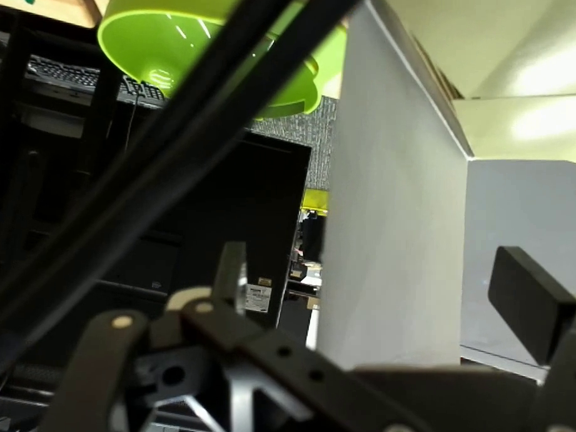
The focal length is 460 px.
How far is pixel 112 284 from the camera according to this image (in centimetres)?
132.1

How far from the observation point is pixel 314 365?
0.088 m

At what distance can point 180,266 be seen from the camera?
1.327 meters

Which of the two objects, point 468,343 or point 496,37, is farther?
point 468,343

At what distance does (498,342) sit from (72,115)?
1.566 metres

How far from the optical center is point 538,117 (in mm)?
183

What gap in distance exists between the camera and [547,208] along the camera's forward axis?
161.2 cm

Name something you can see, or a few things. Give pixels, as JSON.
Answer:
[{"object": "lid", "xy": [398, 240]}]

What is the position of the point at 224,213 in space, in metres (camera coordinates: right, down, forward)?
(-0.188, -0.007, 1.347)

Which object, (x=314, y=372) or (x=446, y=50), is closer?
(x=314, y=372)

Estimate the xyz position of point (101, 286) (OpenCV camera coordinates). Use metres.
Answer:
(-0.539, 0.202, 1.322)

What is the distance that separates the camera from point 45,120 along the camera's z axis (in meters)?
1.407

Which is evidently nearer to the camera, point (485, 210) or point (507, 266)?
point (507, 266)

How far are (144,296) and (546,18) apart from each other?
4.351 ft

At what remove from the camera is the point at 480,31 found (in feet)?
0.446

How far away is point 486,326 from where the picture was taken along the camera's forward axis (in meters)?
1.612

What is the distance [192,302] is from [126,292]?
1.306 m

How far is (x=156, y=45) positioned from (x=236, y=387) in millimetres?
397
